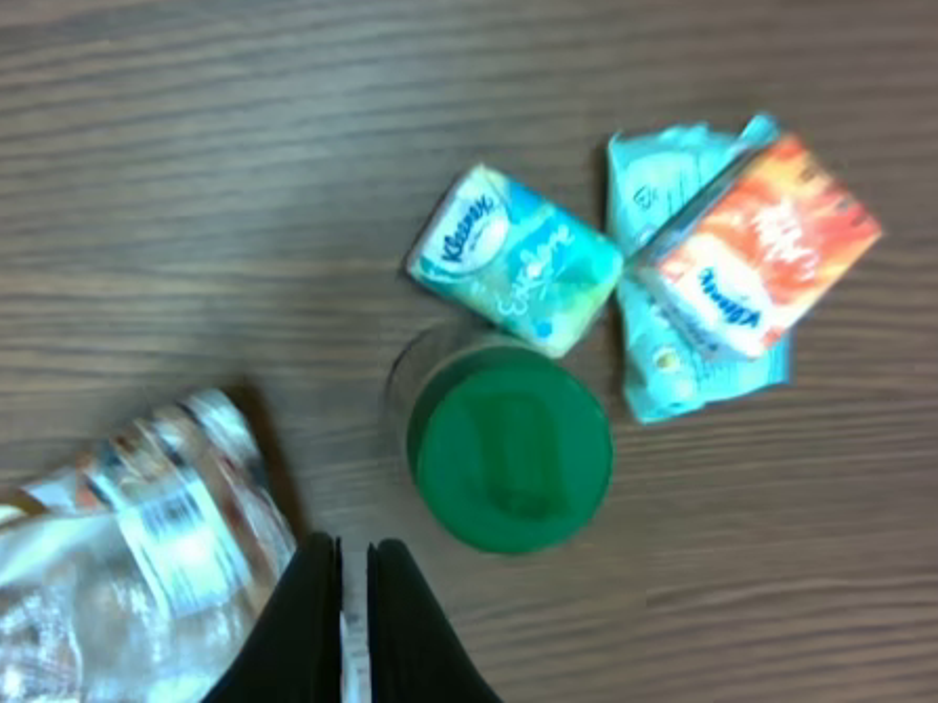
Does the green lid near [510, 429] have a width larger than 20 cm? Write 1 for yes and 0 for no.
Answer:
0
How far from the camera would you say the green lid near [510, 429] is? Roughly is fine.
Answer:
It's about 9 in away.
